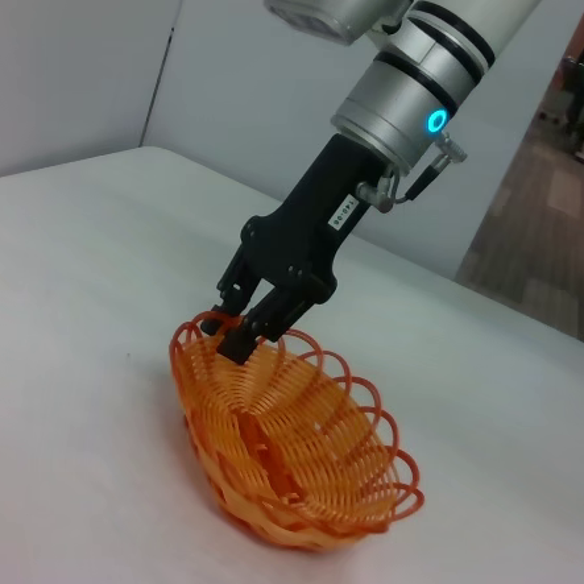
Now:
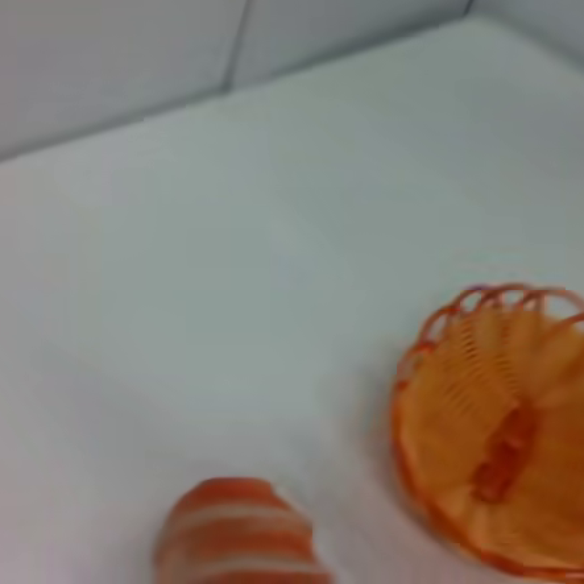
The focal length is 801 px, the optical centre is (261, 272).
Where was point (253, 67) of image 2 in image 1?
out of view
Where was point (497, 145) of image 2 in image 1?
[170, 238]
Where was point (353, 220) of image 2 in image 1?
[27, 296]
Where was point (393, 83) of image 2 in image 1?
[70, 194]
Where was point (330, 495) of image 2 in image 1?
out of view
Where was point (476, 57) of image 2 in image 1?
[150, 176]
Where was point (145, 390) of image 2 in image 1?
out of view
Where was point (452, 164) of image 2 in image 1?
[127, 252]
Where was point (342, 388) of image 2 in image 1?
[9, 430]
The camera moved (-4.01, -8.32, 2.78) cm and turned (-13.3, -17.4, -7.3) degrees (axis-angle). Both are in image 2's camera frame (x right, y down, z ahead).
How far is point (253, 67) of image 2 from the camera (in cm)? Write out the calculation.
In image 1: out of view, so can't triangulate
Depth ≈ 57.9 cm
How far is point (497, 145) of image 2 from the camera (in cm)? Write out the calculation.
In image 1: (170, 238)
Lens distortion: small
Corrected for the turn = (170, 238) rotated by (13.3, 17.4, 7.3) degrees = (435, 48)
Shift in y = 48 − 145 = -97 px
Pixels from centre = 48 − 272 = -224 px
Depth = (focal length × move down − pixels from centre × move ahead) / shift = (801 × (-8.32) − (-224) × 2.78) / (-97) = (-6664.32 − (-622.72)) / (-97) = -6041.6 / (-97) = 62.3 cm
